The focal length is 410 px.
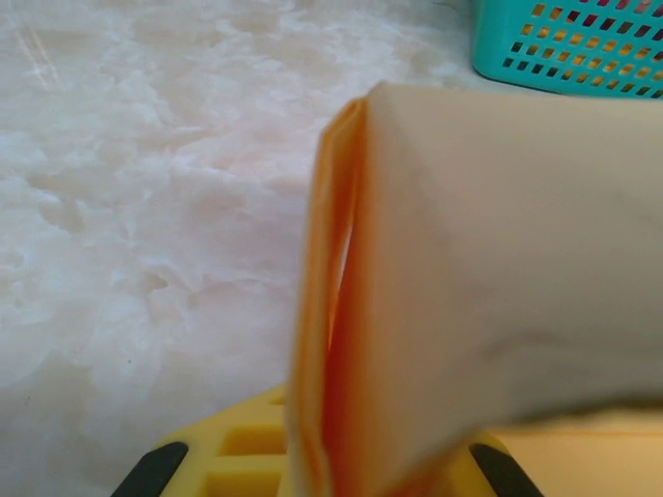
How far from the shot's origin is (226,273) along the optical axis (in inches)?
7.70

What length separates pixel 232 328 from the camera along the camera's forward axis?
0.181 metres

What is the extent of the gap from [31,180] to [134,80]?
99mm

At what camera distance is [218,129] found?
9.88 inches

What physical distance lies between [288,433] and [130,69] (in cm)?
28.9

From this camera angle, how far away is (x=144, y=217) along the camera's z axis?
20.9 centimetres

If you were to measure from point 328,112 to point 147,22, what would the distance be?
169 mm

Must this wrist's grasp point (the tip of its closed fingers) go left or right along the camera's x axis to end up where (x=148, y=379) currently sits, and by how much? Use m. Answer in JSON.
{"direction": "left", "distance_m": 0.072}

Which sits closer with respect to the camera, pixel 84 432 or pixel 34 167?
pixel 84 432

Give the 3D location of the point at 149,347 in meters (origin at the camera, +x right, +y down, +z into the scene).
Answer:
(-0.074, 0.041, 0.172)

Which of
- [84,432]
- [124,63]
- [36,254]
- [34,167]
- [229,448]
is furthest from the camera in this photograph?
[124,63]

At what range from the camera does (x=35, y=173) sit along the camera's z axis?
21.9 centimetres

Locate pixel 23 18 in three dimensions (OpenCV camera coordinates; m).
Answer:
(-0.223, -0.173, 0.299)

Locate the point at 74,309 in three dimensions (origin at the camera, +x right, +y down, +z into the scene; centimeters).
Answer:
(-11.1, 2.5, 17.9)

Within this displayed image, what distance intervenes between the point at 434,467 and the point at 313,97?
258 millimetres

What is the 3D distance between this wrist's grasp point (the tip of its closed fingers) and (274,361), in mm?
84

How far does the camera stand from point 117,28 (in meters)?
0.303

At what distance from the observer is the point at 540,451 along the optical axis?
11.1 centimetres

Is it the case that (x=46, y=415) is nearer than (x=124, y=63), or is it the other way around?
(x=46, y=415)

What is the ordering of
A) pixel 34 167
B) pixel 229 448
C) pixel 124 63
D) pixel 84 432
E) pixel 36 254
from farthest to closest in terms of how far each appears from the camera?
pixel 124 63, pixel 34 167, pixel 36 254, pixel 84 432, pixel 229 448

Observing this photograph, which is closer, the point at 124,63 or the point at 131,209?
the point at 131,209

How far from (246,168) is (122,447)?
0.151 m

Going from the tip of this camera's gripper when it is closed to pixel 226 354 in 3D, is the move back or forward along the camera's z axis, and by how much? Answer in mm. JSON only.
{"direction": "forward", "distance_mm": 80}

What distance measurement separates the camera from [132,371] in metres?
0.166

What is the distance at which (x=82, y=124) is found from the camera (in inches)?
9.58

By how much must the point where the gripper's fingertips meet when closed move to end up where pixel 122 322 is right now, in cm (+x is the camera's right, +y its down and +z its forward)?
(-8.9, -0.3, 8.4)
